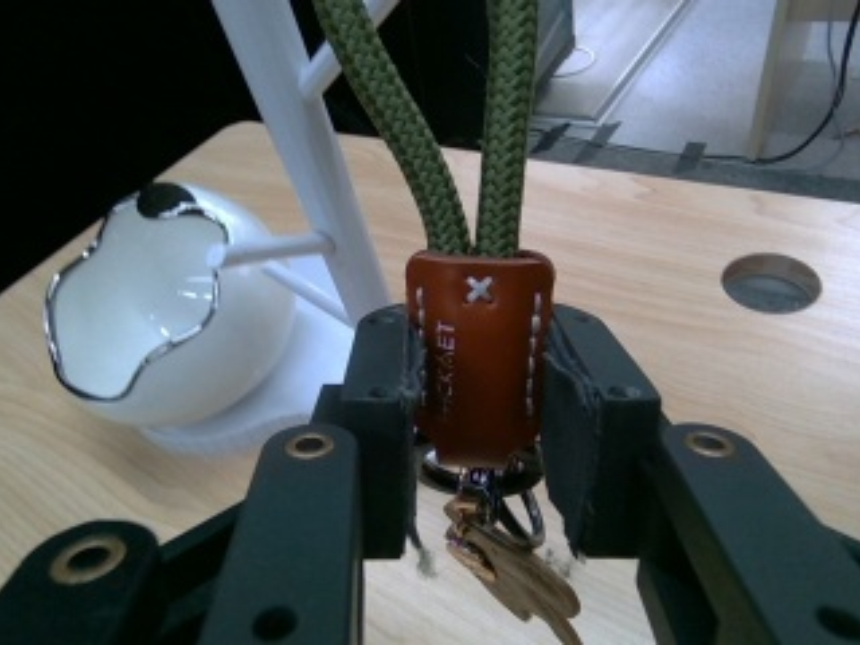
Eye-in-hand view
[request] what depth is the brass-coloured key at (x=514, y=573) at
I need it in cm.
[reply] Around 11.2 cm.
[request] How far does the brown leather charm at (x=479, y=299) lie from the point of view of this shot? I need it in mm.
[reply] Around 83 mm.
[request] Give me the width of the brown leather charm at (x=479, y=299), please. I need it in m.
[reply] Around 0.018 m.
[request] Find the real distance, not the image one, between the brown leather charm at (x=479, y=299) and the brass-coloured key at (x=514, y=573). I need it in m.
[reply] Around 0.060 m.
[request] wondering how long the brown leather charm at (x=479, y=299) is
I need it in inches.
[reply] Around 1.3 in.
